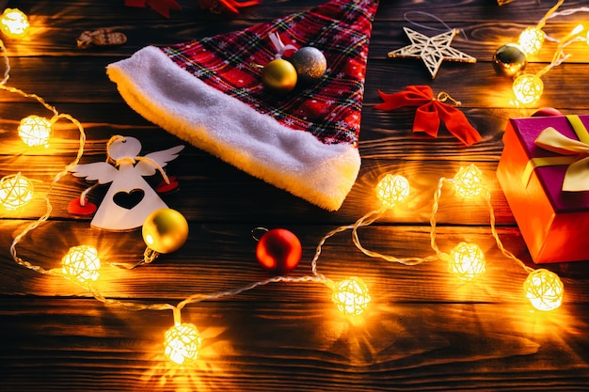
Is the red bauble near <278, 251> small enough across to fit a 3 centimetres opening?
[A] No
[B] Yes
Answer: A
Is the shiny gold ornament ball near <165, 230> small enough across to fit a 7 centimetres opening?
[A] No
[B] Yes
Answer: B
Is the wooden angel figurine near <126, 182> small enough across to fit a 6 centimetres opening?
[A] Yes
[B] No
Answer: B
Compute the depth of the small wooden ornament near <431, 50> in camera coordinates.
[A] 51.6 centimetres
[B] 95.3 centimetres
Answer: B
